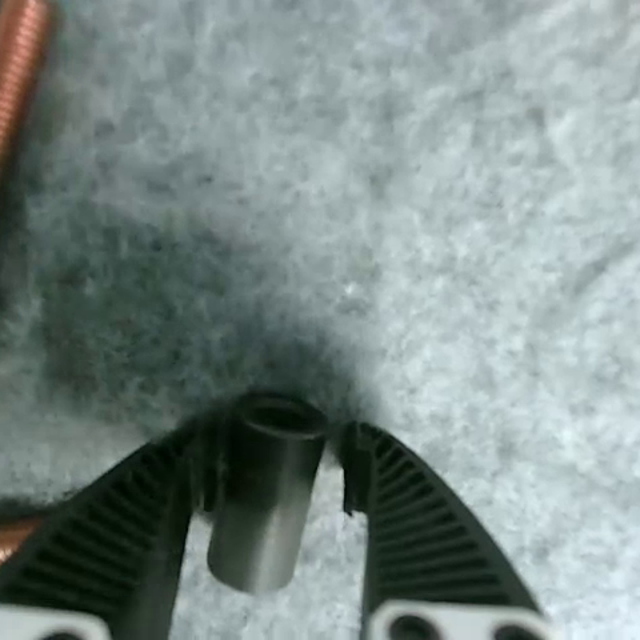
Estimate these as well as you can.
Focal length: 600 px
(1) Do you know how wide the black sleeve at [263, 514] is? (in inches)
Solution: About 0.6 inches, judging by the image.
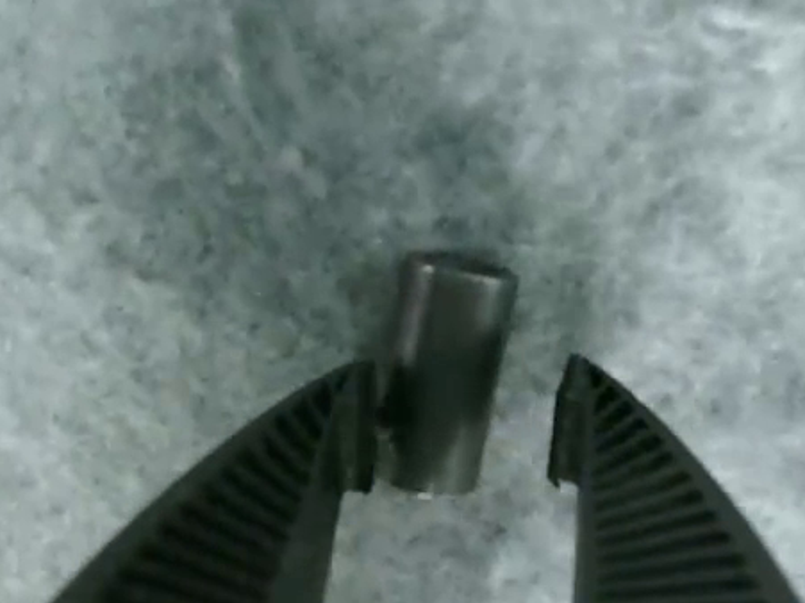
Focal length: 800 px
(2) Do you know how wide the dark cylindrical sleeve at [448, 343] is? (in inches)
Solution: About 0.7 inches, judging by the image.
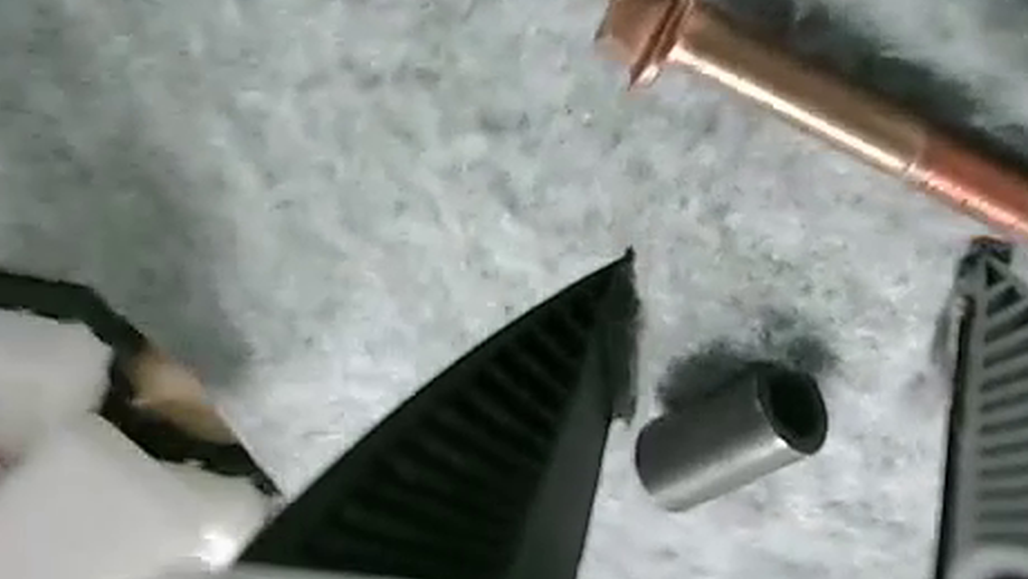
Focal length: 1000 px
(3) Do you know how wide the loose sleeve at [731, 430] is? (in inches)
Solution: About 0.7 inches, judging by the image.
